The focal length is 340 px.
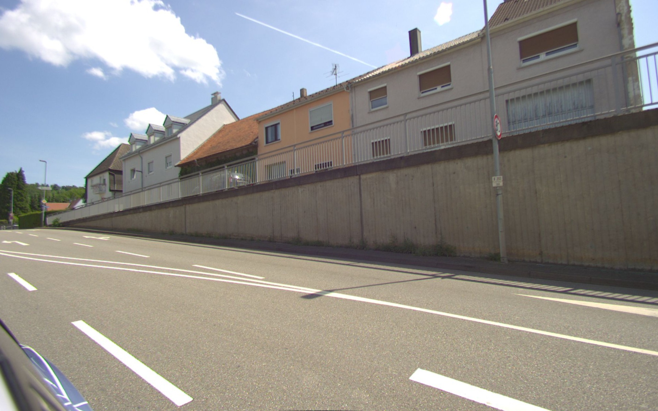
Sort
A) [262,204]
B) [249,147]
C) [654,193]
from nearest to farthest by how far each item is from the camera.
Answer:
[654,193]
[262,204]
[249,147]

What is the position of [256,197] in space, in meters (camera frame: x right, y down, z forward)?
(-2.94, -0.31, 14.94)

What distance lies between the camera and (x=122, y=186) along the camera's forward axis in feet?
147

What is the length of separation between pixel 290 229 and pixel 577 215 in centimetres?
916

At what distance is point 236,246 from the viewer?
45.7 feet

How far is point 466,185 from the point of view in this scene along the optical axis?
9.06 meters

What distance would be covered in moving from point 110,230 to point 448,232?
27.0 meters

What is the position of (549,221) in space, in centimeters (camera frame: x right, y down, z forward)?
(515, 38, 782)

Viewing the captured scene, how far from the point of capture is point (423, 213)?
983cm

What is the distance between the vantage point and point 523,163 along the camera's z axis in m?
8.19

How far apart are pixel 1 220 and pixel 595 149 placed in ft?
338

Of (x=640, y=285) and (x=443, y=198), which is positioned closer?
(x=640, y=285)

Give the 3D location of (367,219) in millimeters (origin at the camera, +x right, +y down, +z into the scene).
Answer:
(1402, 476, 11093)

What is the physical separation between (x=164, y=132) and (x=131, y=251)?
2561cm

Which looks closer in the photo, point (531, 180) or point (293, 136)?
point (531, 180)

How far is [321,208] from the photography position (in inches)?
488

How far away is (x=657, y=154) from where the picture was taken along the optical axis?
21.9ft

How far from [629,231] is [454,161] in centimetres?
391

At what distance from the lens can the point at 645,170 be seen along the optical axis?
6790 millimetres

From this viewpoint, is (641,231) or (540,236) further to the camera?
(540,236)

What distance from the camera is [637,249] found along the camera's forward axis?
6858 millimetres

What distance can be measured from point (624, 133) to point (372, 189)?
242 inches

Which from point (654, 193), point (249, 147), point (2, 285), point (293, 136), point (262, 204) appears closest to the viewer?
point (654, 193)
